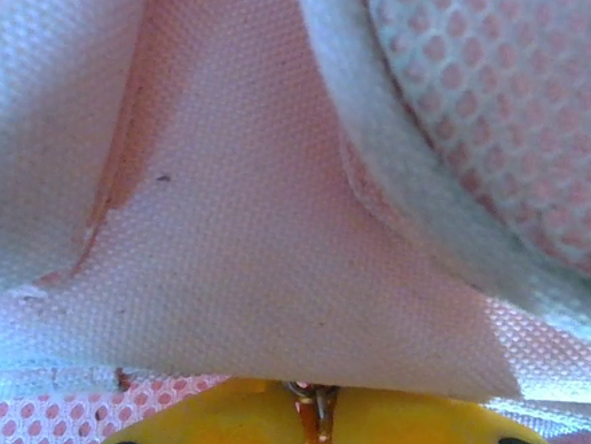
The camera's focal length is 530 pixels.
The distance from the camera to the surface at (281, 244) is 8.3cm.
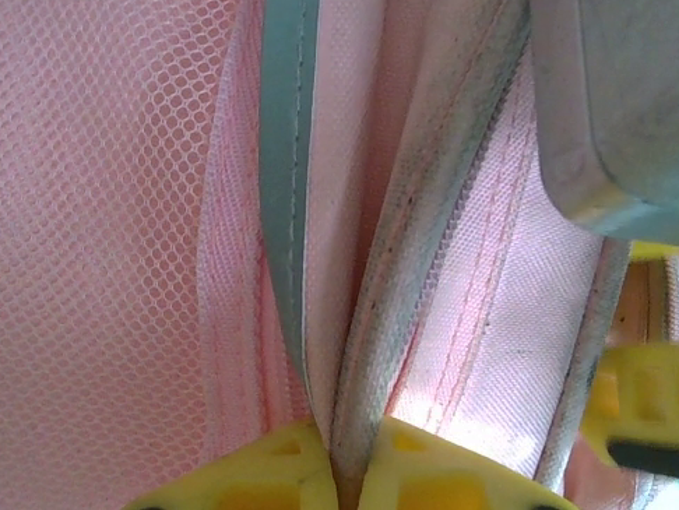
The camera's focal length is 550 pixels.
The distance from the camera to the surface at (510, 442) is 11.7cm.
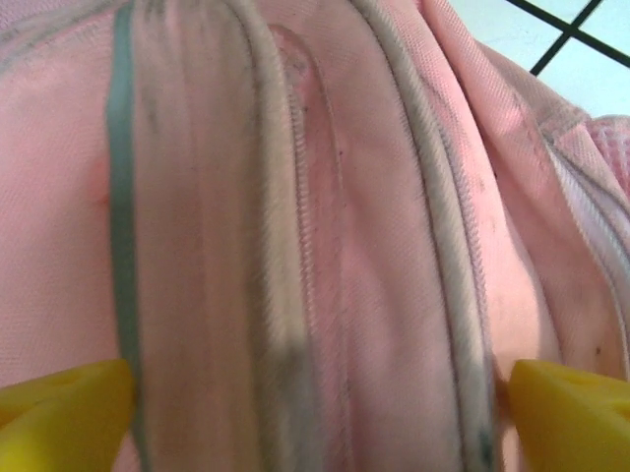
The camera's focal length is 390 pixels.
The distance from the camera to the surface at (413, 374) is 8.7cm.
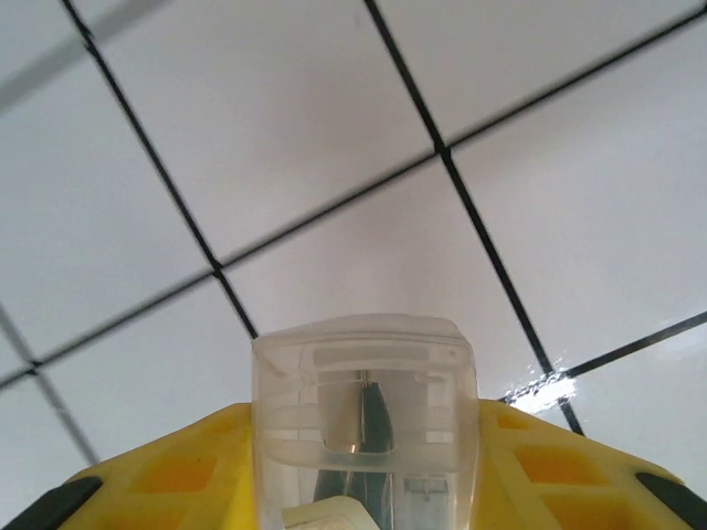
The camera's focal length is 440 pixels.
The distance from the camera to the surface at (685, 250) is 15.9cm.
